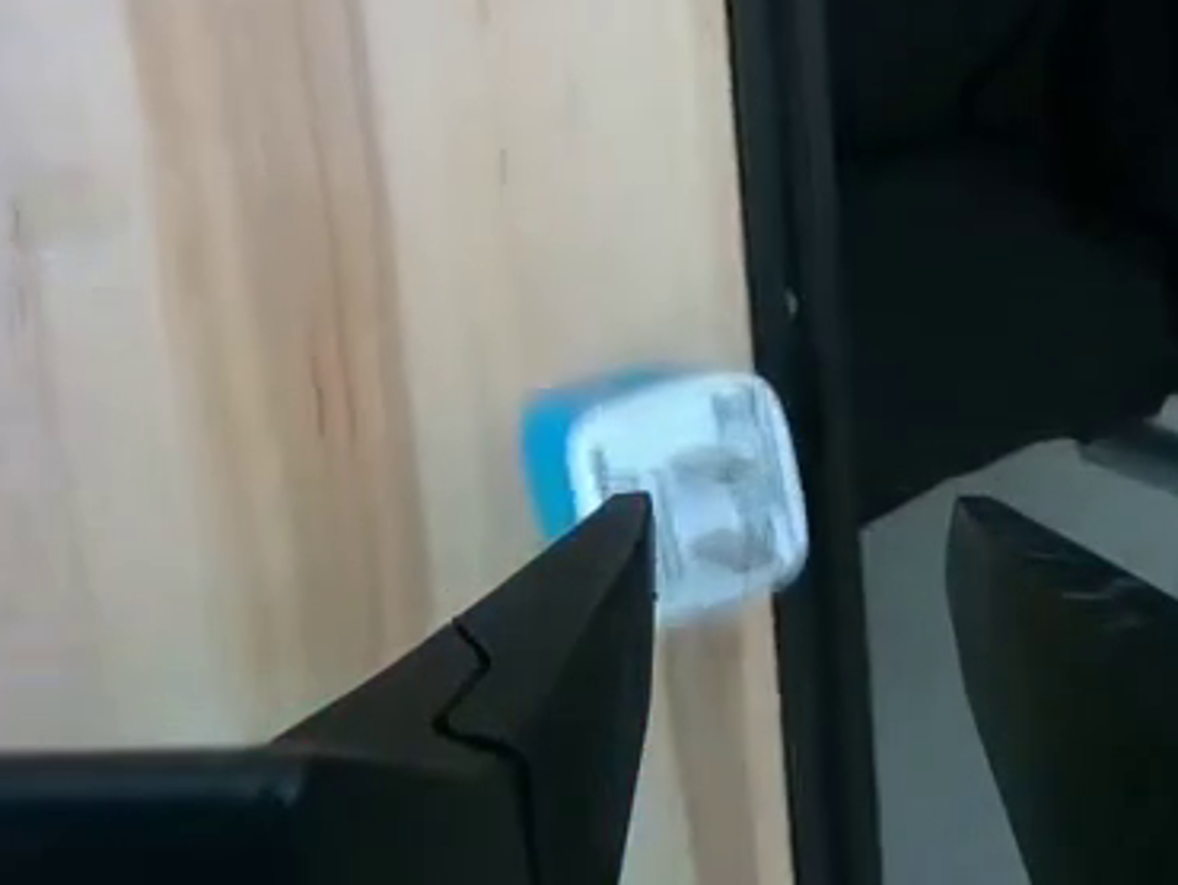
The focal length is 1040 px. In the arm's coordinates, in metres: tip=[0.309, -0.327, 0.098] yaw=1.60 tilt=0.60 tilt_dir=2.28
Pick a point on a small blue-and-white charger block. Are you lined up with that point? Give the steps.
Small blue-and-white charger block: at (657, 431)
Spot straight below the gripper: (559, 477)
Error right in the picture ~ 0.006 m
Error up in the picture ~ 0.009 m
Picture right, in the arm's axes = (cos(yaw), sin(yaw)) = (cos(1.60), sin(1.60)) = (-0.029, 1.000)
Picture up, in the arm's axes = (-sin(yaw), cos(yaw)) = (-1.000, -0.029)
Move = error right * picture right + error up * picture up = 0.006 * (-0.029, 1.000) + 0.009 * (-1.000, -0.029) = (-0.009, 0.006) m
Target = tip + move = (0.309, -0.327) + (-0.009, 0.006) = (0.300, -0.321) m
Length of the move = sqrt((-0.009)**2 + 0.006**2) = 0.011 m
Lined up (within 0.02 m)? 0.011 < 0.02, so yes
